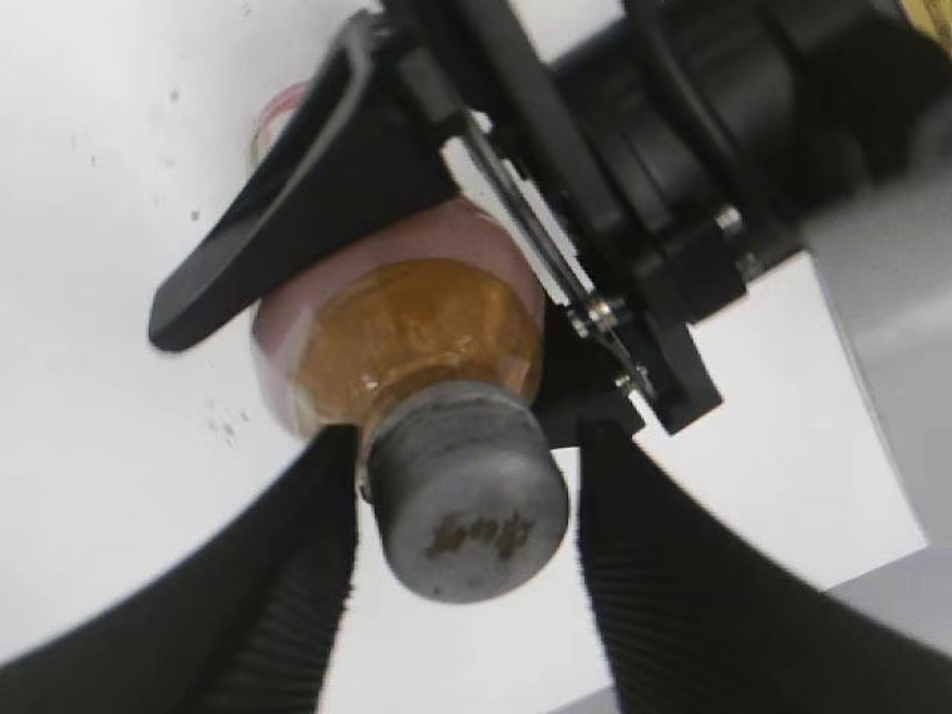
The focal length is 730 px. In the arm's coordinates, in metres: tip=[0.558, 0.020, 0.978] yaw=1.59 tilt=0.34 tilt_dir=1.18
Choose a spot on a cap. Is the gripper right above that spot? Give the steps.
Cap: at (464, 499)
Spot straight below the gripper: (472, 482)
Gap right in the picture ≈ -0.005 m
Gap up in the picture ≈ 0.009 m (as if seen from straight overhead; perspective puts the point's pixel below the landing spot)
Picture right, in the arm's axes = (cos(yaw), sin(yaw)) = (cos(1.59), sin(1.59)) = (-0.019, 1.000)
Picture up, in the arm's axes = (-sin(yaw), cos(yaw)) = (-1.000, -0.019)
Move = gap right × picture right + gap up × picture up = -0.005 × (-0.019, 1.000) + 0.009 × (-1.000, -0.019) = (-0.009, -0.005) m
Goal = tip + move = (0.558, 0.020) + (-0.009, -0.005) = (0.549, 0.015) m
Distance to move = √((-0.009)² + (-0.005)²) = 0.010 m
Lined up (within 0.02 m)? 0.010 < 0.02, so yes
